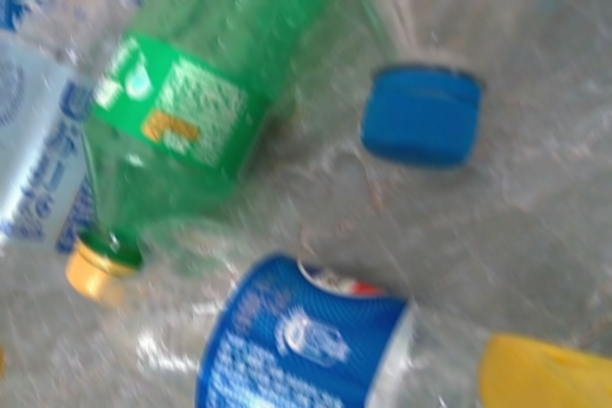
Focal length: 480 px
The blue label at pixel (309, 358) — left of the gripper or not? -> No
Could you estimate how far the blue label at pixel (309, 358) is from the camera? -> 113 mm
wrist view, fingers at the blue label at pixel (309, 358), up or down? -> Down
